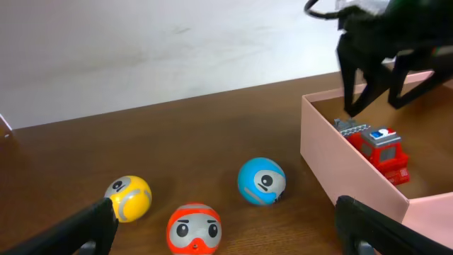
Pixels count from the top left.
**Question:** If the yellow ball at column 128, row 192 had to be moved to sit on the centre marker, should it go right or left?
**Answer:** right

**Question:** In the image, which direction should the blue ball at column 262, row 179 be nudged to increase its distance from the yellow ball at column 128, row 192, right or left?
**Answer:** right

